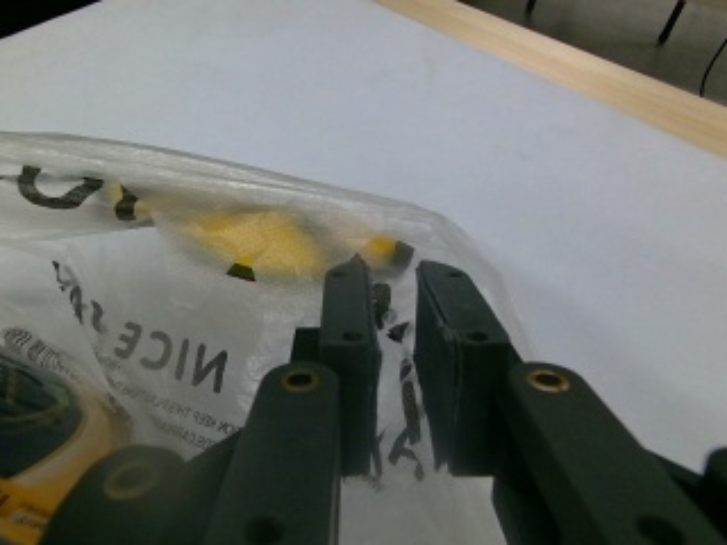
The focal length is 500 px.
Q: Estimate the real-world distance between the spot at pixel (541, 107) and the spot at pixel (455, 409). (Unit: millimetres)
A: Taking depth into account, the spot at pixel (541, 107) and the spot at pixel (455, 409) are 240 millimetres apart.
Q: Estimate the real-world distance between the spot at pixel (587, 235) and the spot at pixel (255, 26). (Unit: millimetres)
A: Taking depth into account, the spot at pixel (587, 235) and the spot at pixel (255, 26) are 275 millimetres apart.
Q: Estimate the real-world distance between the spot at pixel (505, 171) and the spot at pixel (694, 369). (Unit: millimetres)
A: Taking depth into account, the spot at pixel (505, 171) and the spot at pixel (694, 369) are 118 millimetres apart.
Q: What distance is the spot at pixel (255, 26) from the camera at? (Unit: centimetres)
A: The z-distance from the camera to the spot at pixel (255, 26) is 35.3 centimetres.
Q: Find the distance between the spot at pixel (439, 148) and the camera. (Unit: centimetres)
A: Along the camera's viewing axis, the spot at pixel (439, 148) is 25.8 centimetres out.
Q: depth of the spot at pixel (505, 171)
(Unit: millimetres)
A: From where the picture was taken, the spot at pixel (505, 171) is about 244 millimetres away.
